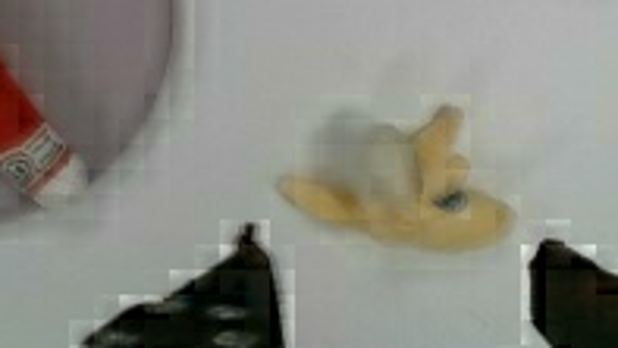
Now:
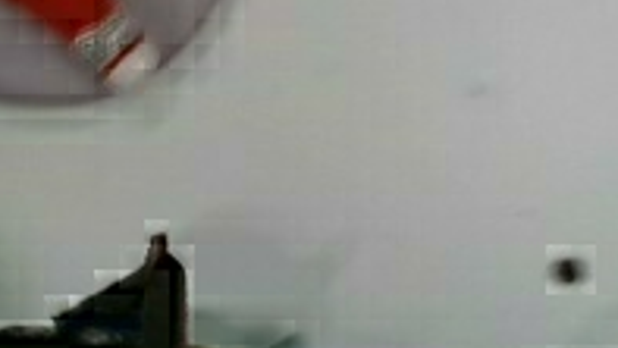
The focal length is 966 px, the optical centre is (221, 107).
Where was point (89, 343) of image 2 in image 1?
on the gripper
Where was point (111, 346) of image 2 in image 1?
on the gripper
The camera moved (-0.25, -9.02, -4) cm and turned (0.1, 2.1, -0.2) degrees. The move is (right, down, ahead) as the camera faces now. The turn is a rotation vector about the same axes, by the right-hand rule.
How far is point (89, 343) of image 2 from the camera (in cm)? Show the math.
Match in image 1: it moves with the camera, so can't triangulate
Depth by eye ≈ 11.7 cm
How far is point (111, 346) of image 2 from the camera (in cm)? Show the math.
Match in image 1: it moves with the camera, so can't triangulate
Depth by eye ≈ 11.7 cm
